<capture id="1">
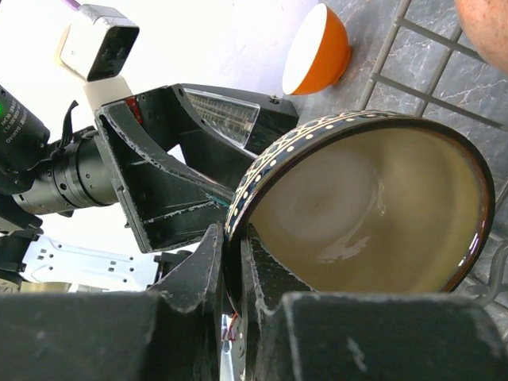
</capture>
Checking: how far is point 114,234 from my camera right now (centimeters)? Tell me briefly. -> I'd estimate 81.2 cm.
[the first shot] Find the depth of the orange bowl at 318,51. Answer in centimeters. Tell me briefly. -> Approximately 40.3 cm.
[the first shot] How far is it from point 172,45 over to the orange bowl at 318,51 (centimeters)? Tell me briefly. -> It's about 39.6 cm.
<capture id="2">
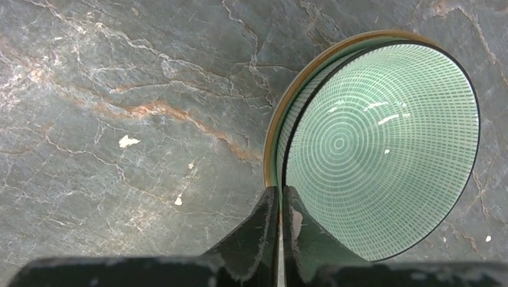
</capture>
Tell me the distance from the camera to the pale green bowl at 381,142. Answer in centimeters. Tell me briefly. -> About 19.6 cm.
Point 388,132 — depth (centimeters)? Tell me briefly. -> The camera is 19.4 cm from point 388,132.
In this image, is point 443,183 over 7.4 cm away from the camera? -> yes
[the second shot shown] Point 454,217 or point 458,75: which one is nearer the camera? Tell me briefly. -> Pretty sure it's point 458,75.
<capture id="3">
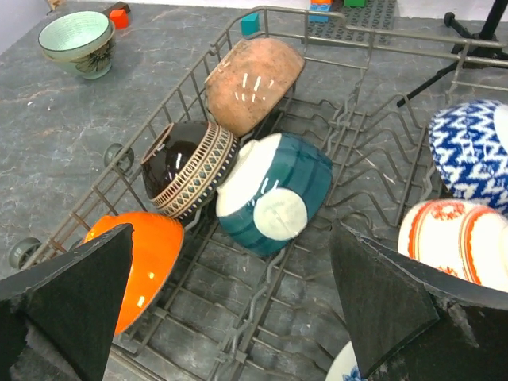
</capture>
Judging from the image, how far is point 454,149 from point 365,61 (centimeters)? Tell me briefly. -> It comes to 25.7 cm.
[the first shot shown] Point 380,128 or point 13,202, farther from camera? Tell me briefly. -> The farther one is point 13,202.
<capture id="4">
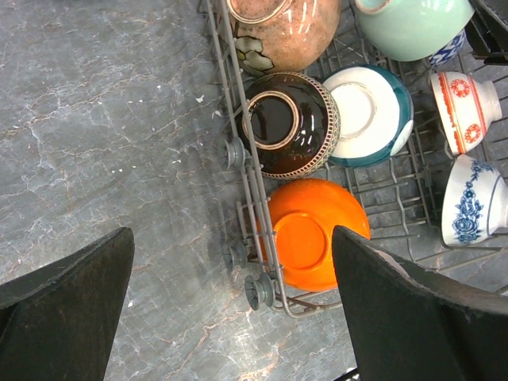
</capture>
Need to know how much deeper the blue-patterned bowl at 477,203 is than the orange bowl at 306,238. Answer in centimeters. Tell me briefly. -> Just about 9.1 cm.
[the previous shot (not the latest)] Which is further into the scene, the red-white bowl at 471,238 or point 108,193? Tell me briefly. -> Point 108,193, it's more distant.
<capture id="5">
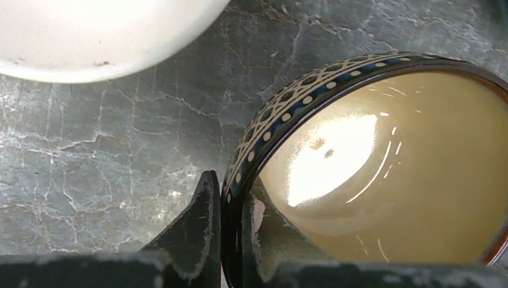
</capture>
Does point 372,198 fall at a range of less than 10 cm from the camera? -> no
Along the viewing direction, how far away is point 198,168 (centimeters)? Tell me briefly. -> I'd say 20.0 cm.
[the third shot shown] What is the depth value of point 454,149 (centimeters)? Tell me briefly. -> That's 29.8 cm.
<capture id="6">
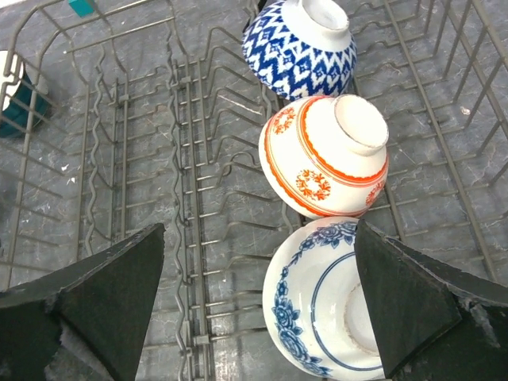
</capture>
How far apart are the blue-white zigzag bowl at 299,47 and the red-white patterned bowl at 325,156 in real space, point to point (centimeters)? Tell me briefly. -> ~10.4 cm
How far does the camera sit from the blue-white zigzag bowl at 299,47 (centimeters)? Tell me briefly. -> It's about 28.3 cm away.
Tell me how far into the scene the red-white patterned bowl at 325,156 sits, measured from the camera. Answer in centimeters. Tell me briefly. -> That's 24.1 cm.
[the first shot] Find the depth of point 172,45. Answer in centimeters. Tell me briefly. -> I'd estimate 68.7 cm.
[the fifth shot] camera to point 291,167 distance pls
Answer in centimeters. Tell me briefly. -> I'd say 17.2 cm.
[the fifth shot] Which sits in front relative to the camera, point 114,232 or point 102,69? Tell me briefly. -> Point 102,69 is the nearer one.
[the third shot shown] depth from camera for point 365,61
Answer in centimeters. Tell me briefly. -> Roughly 50.5 cm.
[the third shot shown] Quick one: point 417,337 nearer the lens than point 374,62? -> yes
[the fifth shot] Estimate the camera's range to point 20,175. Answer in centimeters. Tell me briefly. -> Looks like 17.5 cm.
